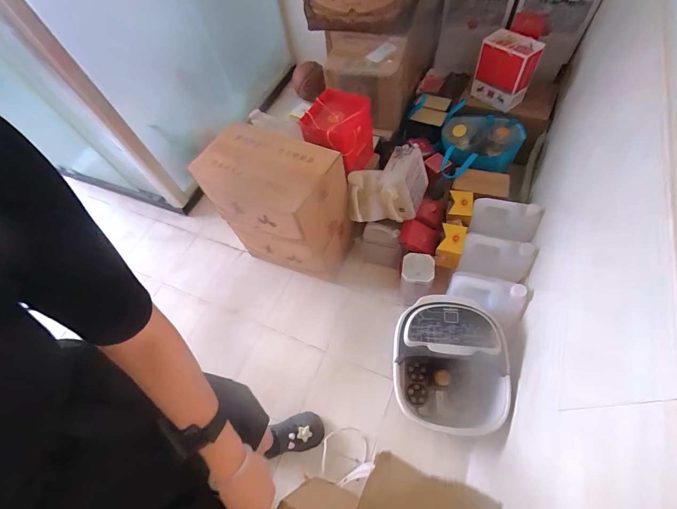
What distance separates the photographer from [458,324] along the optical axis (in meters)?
0.911

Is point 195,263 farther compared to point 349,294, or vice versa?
point 195,263

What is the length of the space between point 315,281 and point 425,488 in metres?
0.994

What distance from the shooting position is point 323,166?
3.314 ft

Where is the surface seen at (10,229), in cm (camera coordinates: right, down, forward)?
(-24.2, -1.8, 23.2)

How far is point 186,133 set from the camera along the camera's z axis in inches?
61.41

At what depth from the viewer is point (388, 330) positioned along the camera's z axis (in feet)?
4.196

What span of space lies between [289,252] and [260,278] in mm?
282

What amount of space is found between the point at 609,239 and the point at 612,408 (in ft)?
1.615

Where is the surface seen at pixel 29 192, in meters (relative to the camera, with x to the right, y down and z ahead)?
(-0.221, -0.045, 0.224)

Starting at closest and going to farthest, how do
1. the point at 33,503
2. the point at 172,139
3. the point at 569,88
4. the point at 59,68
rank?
the point at 33,503, the point at 59,68, the point at 569,88, the point at 172,139

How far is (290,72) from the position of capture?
2.106 meters

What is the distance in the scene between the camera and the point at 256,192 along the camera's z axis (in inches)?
37.50

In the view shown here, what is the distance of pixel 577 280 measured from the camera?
0.934 meters

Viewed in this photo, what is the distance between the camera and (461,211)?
1205 mm

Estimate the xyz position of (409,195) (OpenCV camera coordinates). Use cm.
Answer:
(24.7, -20.4, 109.3)

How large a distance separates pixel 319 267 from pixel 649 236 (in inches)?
40.18

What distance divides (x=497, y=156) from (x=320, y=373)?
1.207 meters

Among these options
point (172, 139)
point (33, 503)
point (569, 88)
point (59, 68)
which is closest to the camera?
point (33, 503)

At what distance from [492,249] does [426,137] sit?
62.3 centimetres

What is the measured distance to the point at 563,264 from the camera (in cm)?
99.5

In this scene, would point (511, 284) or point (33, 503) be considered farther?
point (511, 284)

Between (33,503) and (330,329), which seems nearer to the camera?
(33,503)
